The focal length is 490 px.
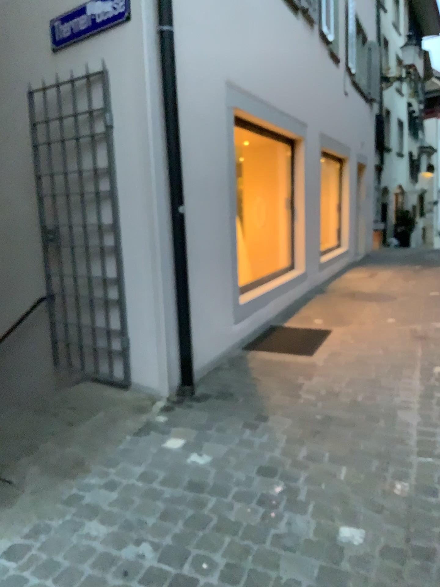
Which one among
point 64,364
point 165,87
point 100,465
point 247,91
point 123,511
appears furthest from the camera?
point 247,91

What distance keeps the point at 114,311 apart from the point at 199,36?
2005mm

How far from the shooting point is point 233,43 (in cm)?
406

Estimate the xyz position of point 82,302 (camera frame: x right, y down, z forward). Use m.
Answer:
(-1.03, 0.12, 3.74)

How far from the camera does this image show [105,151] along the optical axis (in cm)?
331

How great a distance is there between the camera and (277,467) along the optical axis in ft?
7.80

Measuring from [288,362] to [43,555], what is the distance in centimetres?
243

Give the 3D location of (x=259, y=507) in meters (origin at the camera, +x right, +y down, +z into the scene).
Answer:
(0.17, 0.92, 2.07)

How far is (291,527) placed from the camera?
6.36 feet

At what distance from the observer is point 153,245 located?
122 inches

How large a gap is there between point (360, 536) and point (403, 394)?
4.85ft

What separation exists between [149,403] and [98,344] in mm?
730

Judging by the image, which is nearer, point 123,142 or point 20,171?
point 123,142

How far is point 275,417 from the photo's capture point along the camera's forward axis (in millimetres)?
2936

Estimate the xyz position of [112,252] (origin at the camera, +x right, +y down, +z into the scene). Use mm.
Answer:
(-736, -240, 3412)

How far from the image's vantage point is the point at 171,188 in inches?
124

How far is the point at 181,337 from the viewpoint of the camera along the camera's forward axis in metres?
3.31

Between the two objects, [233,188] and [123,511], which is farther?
[233,188]

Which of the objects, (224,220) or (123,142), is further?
(224,220)

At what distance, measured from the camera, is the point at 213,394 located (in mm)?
3309

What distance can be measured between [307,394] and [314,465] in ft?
2.92

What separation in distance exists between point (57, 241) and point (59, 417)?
1.44 metres

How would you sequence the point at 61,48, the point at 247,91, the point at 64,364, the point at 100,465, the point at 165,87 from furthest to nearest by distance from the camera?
the point at 247,91, the point at 64,364, the point at 61,48, the point at 165,87, the point at 100,465
